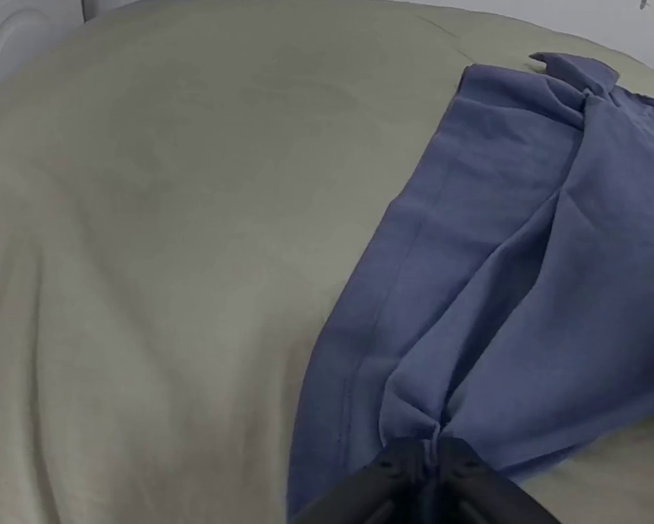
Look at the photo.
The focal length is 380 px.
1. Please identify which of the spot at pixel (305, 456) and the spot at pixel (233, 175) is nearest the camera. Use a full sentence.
Comparing the spot at pixel (305, 456) with the spot at pixel (233, 175), the nearer to the camera is the spot at pixel (305, 456).
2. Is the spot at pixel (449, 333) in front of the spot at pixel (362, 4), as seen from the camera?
yes
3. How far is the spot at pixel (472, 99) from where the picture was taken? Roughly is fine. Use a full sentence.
The distance from the camera to the spot at pixel (472, 99) is 27 cm.
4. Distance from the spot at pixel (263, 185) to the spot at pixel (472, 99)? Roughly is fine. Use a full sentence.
The distance separating the spot at pixel (472, 99) and the spot at pixel (263, 185) is roughly 19 cm.
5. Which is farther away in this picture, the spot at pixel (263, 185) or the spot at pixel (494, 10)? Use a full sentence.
Ranking the spot at pixel (263, 185) and the spot at pixel (494, 10) by depth, the farther comes out as the spot at pixel (494, 10).
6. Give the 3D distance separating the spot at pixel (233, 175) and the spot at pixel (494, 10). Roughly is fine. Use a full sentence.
The 3D distance between the spot at pixel (233, 175) and the spot at pixel (494, 10) comes to 96 cm.
